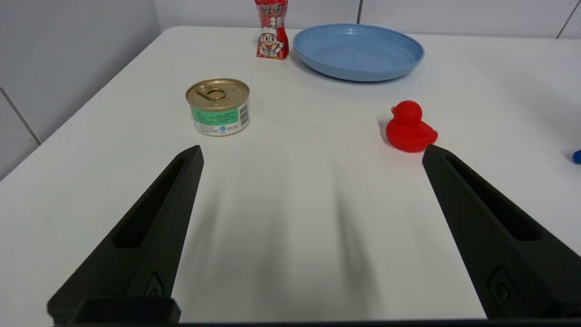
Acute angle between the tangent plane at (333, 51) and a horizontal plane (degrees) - 4 degrees
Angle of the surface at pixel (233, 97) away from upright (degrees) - 86 degrees
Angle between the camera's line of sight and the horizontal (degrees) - 41 degrees
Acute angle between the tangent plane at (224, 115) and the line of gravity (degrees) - 3 degrees
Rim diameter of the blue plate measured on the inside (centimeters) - 18.6cm
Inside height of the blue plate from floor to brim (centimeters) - 2.3cm
